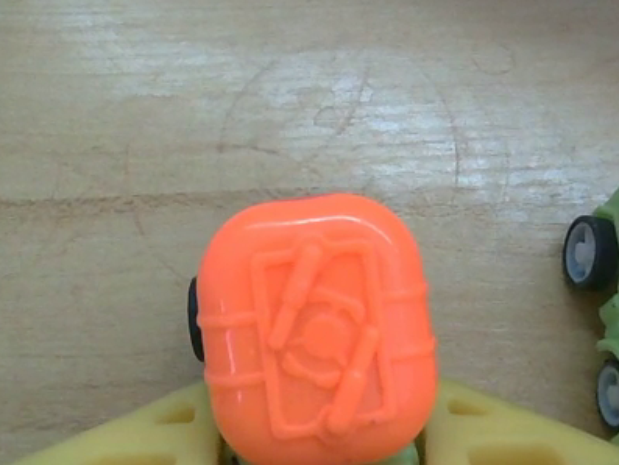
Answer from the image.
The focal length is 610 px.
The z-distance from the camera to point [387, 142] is 120mm.
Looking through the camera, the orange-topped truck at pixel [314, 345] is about 64mm away.
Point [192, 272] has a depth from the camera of 111mm.
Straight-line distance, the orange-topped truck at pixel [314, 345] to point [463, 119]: 74mm.
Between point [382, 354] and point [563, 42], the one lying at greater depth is point [563, 42].
